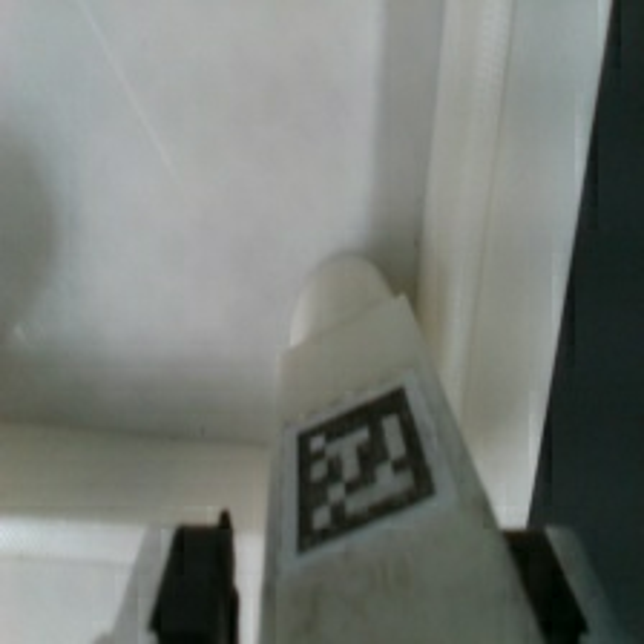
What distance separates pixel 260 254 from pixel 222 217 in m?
0.011

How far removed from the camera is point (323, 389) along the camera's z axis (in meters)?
0.088

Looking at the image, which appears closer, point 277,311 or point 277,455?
point 277,455

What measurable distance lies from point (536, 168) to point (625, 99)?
4.8cm

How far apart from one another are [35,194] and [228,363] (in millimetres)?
54

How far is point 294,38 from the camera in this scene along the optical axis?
11.3 cm

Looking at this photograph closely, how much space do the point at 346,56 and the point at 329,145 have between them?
0.043 feet

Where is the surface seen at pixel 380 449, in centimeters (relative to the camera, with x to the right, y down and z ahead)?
(0.9, 1.2, 7.2)

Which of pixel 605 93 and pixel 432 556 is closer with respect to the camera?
pixel 432 556

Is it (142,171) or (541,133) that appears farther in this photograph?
(142,171)

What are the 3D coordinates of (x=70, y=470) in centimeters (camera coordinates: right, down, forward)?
(-6.6, 2.2, 11.7)

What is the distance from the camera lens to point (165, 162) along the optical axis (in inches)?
4.57

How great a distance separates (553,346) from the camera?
10.6cm

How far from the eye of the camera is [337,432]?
0.256 ft

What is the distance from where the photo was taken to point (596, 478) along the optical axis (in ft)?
0.486

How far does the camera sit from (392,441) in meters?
0.073

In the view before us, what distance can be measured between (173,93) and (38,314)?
50 mm

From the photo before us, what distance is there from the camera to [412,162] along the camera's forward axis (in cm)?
12.0

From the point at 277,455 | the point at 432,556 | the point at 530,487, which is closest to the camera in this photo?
the point at 432,556

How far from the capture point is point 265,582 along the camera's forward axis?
0.063 m

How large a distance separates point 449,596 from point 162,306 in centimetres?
9.3

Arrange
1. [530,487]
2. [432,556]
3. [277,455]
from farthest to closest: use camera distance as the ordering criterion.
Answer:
[530,487], [277,455], [432,556]

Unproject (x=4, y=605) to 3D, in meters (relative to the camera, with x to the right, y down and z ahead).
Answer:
(-0.078, 0.039, 0.109)
